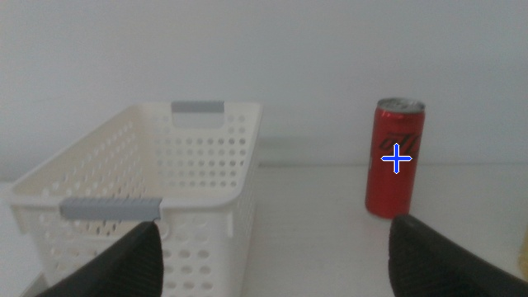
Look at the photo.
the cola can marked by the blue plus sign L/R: right
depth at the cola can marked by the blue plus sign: 441 millimetres
